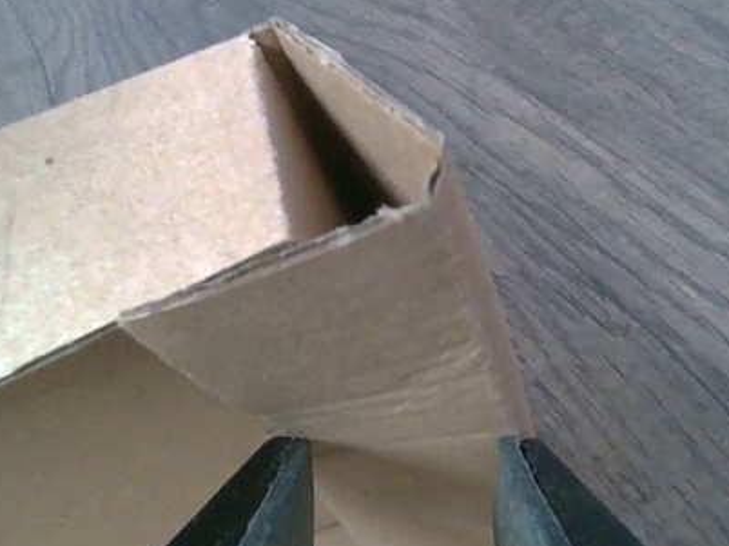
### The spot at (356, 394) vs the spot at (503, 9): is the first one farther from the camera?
Nope

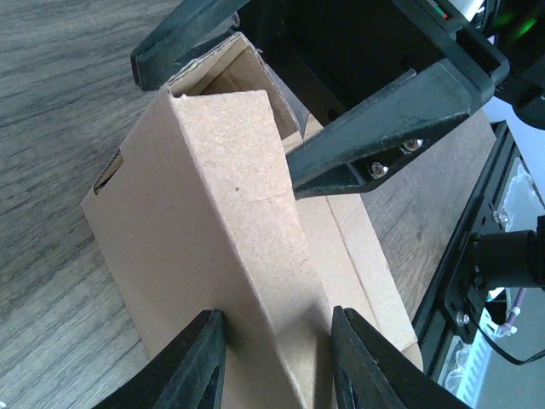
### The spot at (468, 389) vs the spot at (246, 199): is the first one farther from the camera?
Yep

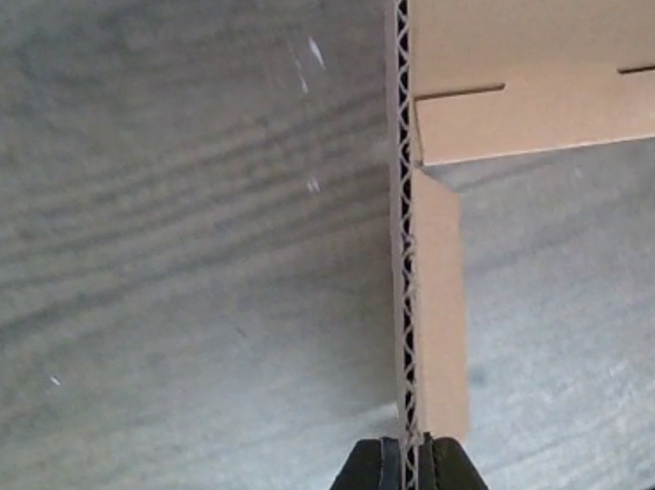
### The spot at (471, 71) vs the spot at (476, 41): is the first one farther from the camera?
Yep

